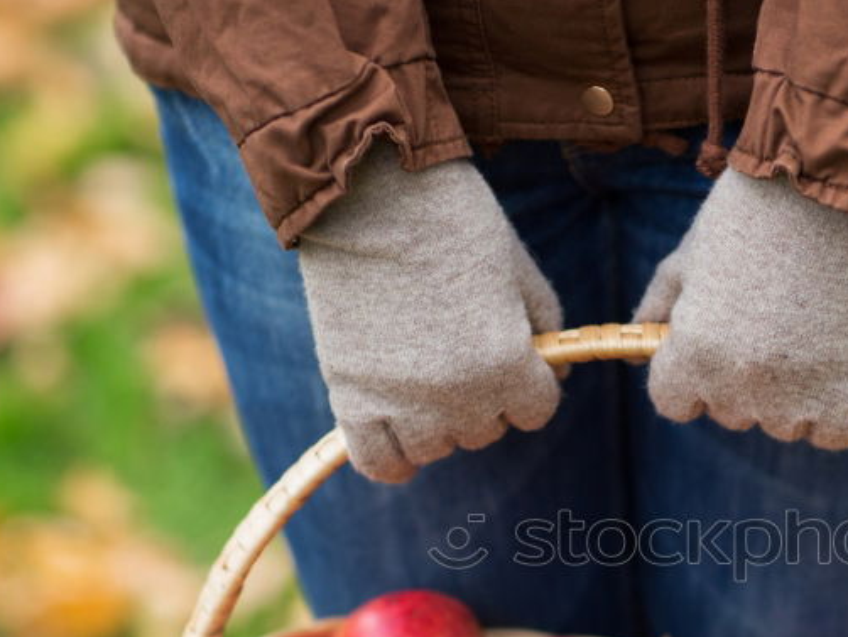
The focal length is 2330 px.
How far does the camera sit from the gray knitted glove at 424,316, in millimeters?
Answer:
Its depth is about 817 mm.
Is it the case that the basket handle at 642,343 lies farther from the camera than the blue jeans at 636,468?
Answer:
no
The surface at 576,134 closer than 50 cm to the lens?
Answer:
no
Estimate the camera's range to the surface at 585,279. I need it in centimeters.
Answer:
93.9 cm.
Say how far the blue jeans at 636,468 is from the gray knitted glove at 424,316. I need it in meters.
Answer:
Close to 0.210 m.
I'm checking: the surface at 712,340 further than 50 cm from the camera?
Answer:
yes
